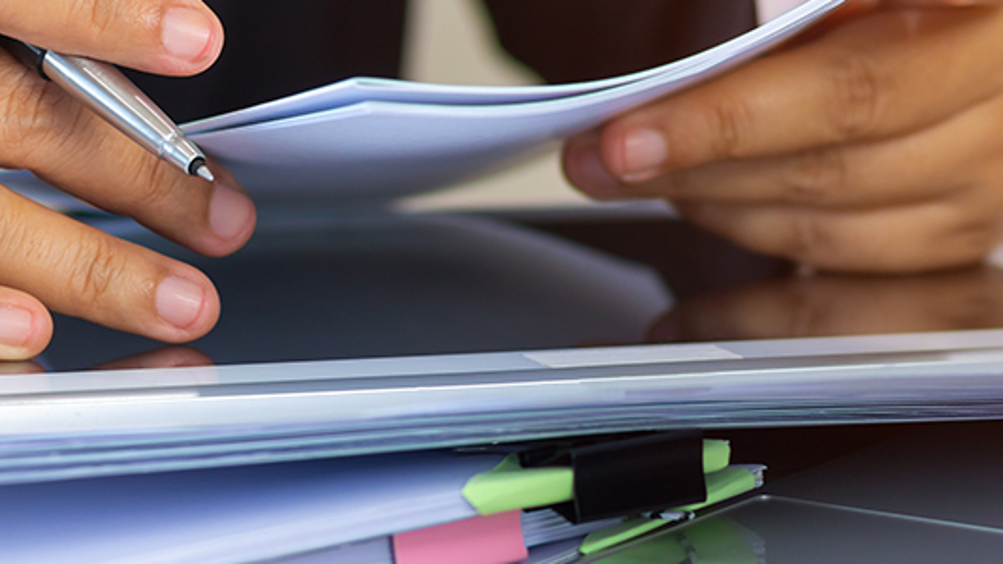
- Which one is farther, camera-wise: the white tablet seen at (533, 331) or the green sticky note seen at (550, 484)? Format: JSON
- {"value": "white tablet"}
- i need the depth for the black binder clip seen at (627, 472)
In cm, please. No need to be exact. Format: JSON
- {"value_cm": 23}
- What's the camera's distance to the silver pen seen at (113, 102)? In cm, please. No need to be exact. Format: JSON
- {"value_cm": 26}
